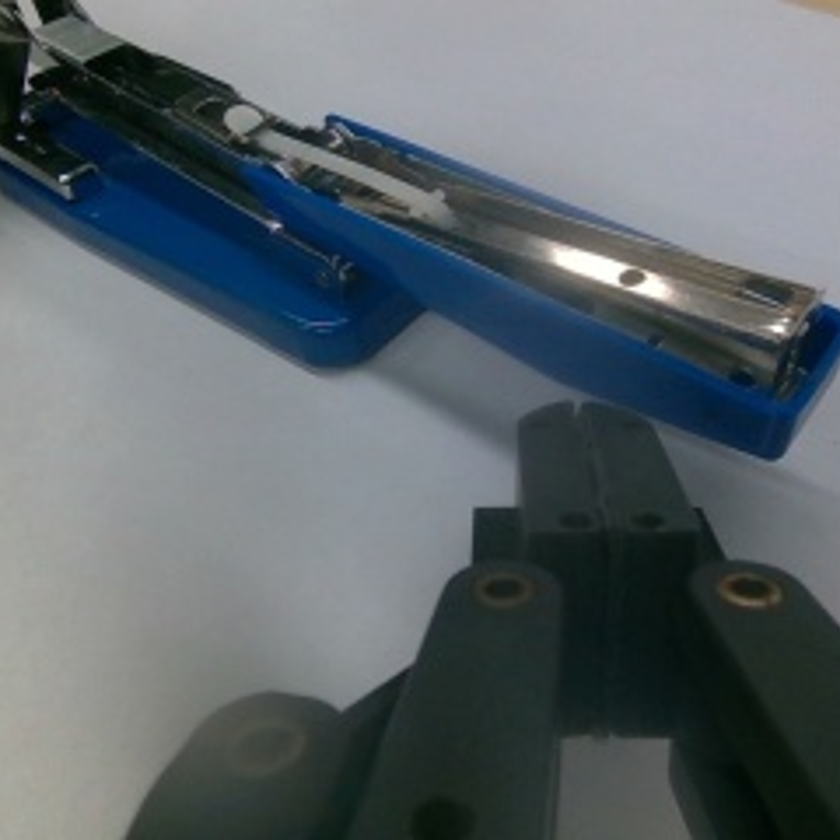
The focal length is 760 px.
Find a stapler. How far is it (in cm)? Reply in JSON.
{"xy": [470, 264], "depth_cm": 12.6}
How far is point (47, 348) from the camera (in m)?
0.16
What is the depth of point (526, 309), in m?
0.12
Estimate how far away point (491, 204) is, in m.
0.14
